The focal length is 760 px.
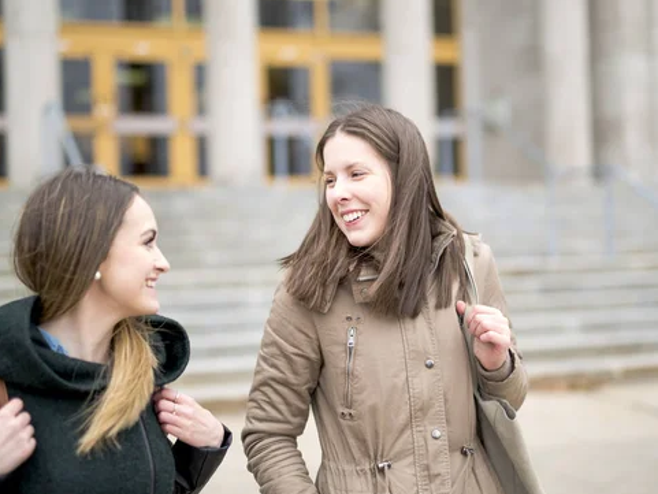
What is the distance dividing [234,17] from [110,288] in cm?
1107

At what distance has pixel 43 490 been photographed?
1.59 meters

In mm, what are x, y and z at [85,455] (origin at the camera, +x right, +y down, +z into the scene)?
(-523, 447, 1643)

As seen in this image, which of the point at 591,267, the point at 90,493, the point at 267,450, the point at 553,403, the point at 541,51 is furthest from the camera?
the point at 541,51

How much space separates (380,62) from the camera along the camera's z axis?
1697cm

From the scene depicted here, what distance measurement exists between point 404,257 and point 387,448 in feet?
1.58

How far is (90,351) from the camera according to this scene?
5.90 feet

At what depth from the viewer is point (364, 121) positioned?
77.9 inches

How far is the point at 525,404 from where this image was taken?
635 cm

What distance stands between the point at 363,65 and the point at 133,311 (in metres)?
15.7

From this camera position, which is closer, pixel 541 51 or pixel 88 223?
pixel 88 223

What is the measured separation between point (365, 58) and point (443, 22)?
2.20 m

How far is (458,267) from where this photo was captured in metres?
2.03

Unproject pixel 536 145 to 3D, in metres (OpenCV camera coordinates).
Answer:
(4.32, -2.10, 15.64)

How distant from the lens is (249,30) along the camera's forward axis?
12.2 m

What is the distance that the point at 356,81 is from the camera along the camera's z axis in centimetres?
1684

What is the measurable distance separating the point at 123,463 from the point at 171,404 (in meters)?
0.20

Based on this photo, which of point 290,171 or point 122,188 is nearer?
point 122,188

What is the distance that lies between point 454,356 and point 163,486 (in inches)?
30.7

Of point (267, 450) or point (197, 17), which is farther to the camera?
point (197, 17)

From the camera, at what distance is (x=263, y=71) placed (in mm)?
16358

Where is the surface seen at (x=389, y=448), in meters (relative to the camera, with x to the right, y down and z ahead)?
(0.15, 0.50, 1.88)

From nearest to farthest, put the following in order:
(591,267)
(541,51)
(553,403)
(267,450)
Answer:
(267,450) < (553,403) < (591,267) < (541,51)
